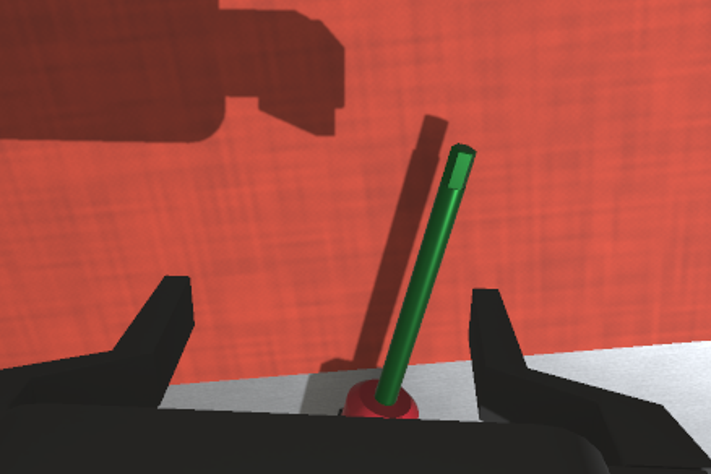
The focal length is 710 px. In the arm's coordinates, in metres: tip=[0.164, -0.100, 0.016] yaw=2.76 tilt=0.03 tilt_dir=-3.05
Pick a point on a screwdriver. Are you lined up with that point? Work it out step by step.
Screwdriver: pixel (416, 301)
Going straight down, the gripper lands at: (344, 176)
Error right in the image ≈ 0.019 m
Error up in the image ≈ -0.029 m
Image right, in the arm's axes = (cos(yaw), sin(yaw)) = (cos(2.76), sin(2.76)) = (-0.928, 0.372)
Image up, in the arm's axes = (-sin(yaw), cos(yaw)) = (-0.372, -0.928)
Move = error right × image right + error up × image up = 0.019 × (-0.928, 0.372) + (-0.029) × (-0.372, -0.928) = (-0.007, 0.034) m
Target = tip + move = (0.164, -0.100) + (-0.007, 0.034) = (0.157, -0.066) m
Distance to move = √((-0.007)² + 0.034²) = 0.035 m
Lined up (within 0.02 m)? 0.035 ≥ 0.02, so no
